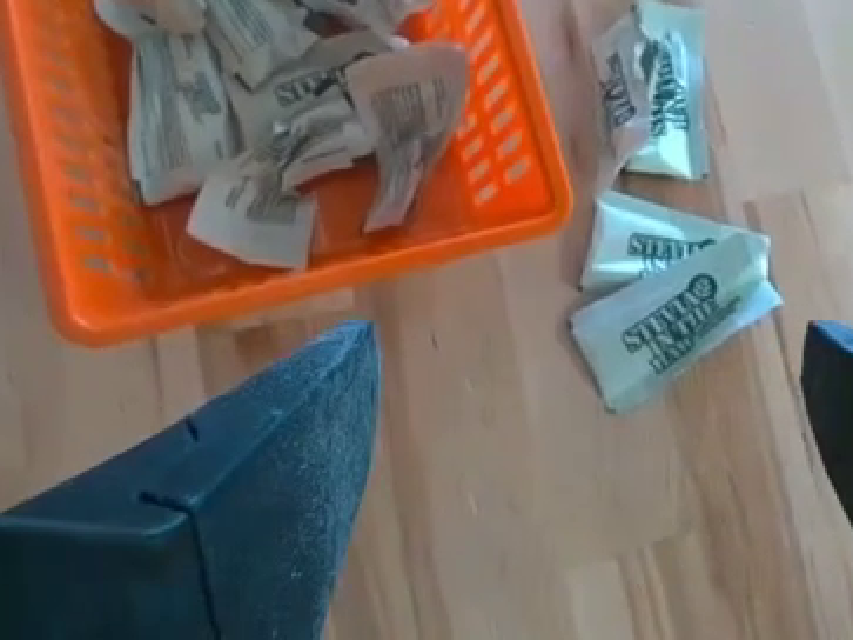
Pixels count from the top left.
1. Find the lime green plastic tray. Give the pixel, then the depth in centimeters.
I don't see any lime green plastic tray in this image.
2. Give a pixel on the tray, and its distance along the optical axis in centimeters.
x=50, y=241, 15 centimetres
